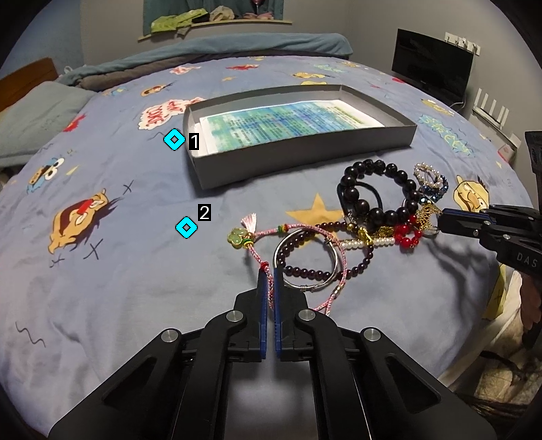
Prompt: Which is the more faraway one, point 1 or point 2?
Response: point 1

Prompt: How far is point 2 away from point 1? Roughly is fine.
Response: 18 cm

